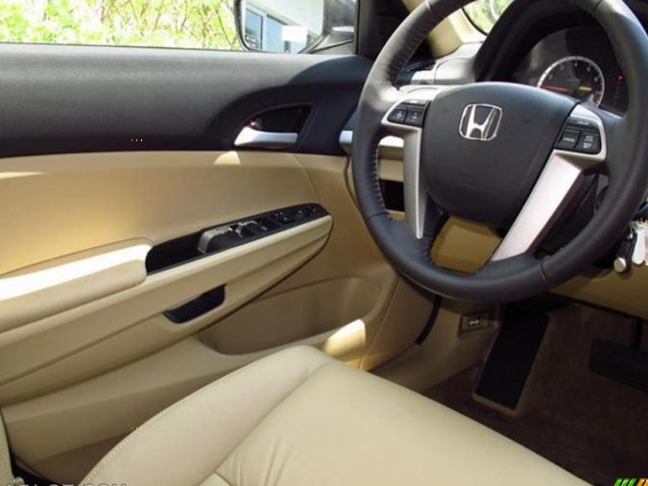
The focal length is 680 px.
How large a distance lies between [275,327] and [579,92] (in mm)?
821

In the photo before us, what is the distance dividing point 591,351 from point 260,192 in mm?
937

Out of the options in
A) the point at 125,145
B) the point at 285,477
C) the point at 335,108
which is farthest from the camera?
the point at 335,108

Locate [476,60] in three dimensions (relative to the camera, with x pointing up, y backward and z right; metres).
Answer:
(0.38, -1.41, 0.32)

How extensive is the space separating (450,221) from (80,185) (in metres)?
0.72

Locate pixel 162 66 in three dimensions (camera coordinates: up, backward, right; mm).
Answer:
(346, -1325, -316)

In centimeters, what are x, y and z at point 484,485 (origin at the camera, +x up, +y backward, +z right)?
(-32, -89, 21)

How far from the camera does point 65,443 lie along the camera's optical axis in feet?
4.13

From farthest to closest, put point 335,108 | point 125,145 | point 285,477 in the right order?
point 335,108, point 125,145, point 285,477

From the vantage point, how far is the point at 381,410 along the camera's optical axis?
40.1 inches

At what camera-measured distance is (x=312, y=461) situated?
37.0 inches

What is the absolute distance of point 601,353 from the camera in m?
1.69

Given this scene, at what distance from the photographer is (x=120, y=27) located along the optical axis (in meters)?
1.44

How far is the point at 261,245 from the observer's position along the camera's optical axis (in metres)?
1.44

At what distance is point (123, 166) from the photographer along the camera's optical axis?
128 centimetres

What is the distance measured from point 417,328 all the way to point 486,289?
33.3 inches

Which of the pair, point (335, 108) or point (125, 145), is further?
point (335, 108)

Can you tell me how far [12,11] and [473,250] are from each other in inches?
42.0

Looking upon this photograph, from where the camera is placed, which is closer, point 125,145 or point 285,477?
point 285,477

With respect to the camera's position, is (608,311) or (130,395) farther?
(608,311)

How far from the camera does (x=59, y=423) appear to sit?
4.10 ft

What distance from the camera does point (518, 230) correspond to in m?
0.97

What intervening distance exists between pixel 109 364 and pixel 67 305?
16 centimetres
